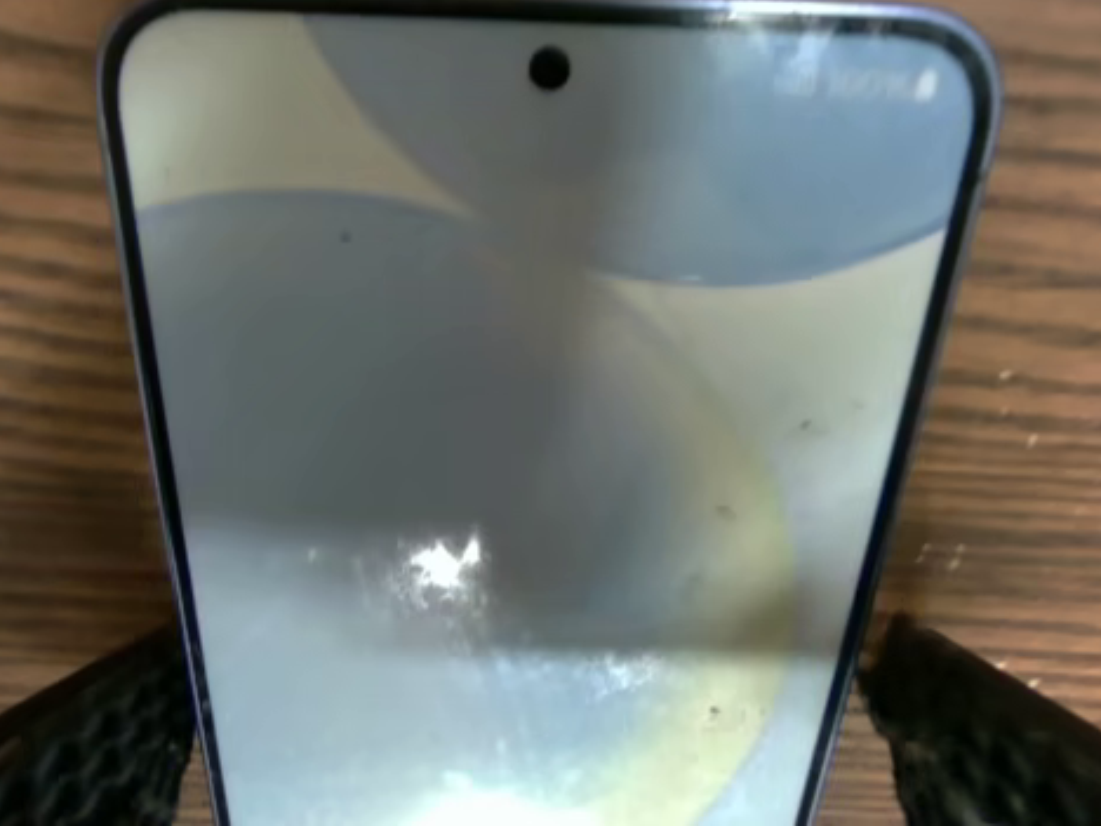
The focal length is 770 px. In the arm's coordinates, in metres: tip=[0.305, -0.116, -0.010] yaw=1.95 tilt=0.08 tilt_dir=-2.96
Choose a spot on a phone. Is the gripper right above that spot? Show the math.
Phone: pixel (544, 238)
Going straight down, the gripper lands at: (505, 674)
Error right in the image ≈ 0.003 m
Error up in the image ≈ 0.055 m
Image right, in the arm's axes = (cos(yaw), sin(yaw)) = (cos(1.95), sin(1.95)) = (-0.370, 0.929)
Image up, in the arm's axes = (-sin(yaw), cos(yaw)) = (-0.929, -0.370)
Move = error right × image right + error up × image up = 0.003 × (-0.370, 0.929) + 0.055 × (-0.929, -0.370) = (-0.052, -0.018) m
Target = tip + move = (0.305, -0.116) + (-0.052, -0.018) = (0.253, -0.134) m
Length of the move = √((-0.052)² + (-0.018)²) = 0.055 m
Lined up (within 0.02 m)? 0.055 ≥ 0.02, so no
